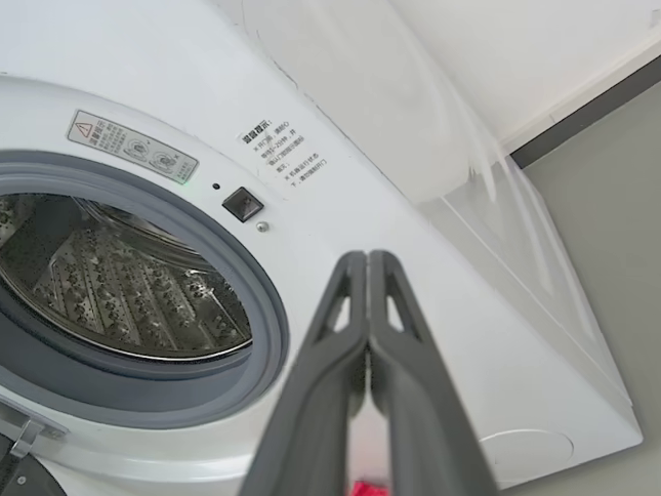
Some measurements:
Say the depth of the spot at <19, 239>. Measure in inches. 24.6 in.
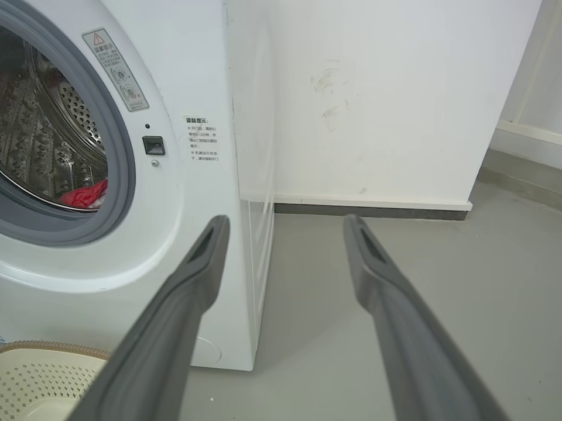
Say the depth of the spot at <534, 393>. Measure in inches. 21.2 in.
